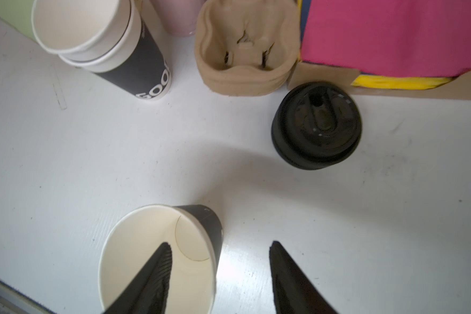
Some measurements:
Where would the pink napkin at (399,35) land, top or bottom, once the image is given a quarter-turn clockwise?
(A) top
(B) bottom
B
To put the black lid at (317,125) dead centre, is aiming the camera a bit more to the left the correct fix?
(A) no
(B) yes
A
